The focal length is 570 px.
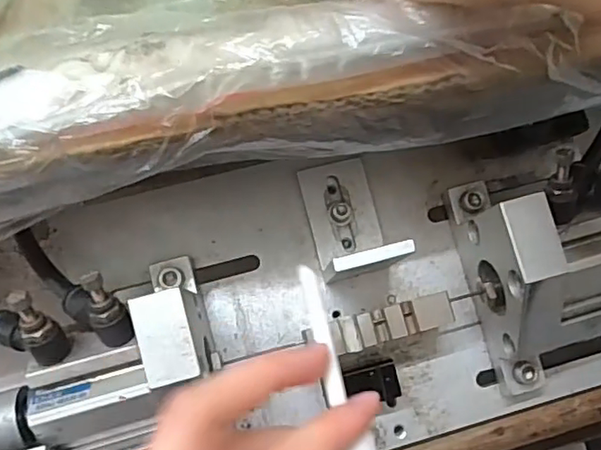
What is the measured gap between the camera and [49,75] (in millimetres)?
207

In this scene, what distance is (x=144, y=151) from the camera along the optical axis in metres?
0.210

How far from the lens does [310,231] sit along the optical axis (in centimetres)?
29.6

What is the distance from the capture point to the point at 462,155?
1.003 ft

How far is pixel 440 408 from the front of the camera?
0.930 ft

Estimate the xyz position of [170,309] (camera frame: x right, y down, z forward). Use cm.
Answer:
(-5.0, 3.3, 22.2)

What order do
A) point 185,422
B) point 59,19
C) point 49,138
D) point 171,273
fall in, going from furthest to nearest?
point 171,273 → point 59,19 → point 49,138 → point 185,422

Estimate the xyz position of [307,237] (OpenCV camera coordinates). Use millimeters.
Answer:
(5, 7, 297)

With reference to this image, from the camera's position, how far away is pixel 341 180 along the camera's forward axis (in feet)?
0.972

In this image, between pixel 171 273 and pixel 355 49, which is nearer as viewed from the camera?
pixel 355 49

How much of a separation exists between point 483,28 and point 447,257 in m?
0.126

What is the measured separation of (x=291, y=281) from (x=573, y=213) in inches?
5.42

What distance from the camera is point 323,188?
0.297 m

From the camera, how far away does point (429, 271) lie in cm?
29.6

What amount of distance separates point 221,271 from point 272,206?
0.043 m

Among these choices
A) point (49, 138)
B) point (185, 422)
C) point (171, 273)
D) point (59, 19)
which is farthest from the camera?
point (171, 273)

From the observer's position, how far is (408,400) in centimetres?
28.4

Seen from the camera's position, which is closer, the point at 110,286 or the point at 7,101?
the point at 7,101

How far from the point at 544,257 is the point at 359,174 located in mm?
106

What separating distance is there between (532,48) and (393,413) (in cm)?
18.2

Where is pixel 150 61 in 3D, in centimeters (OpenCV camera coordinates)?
(-5.3, -5.8, 20.9)

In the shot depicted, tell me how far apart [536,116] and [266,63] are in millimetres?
109

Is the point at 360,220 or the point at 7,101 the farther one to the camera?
the point at 360,220
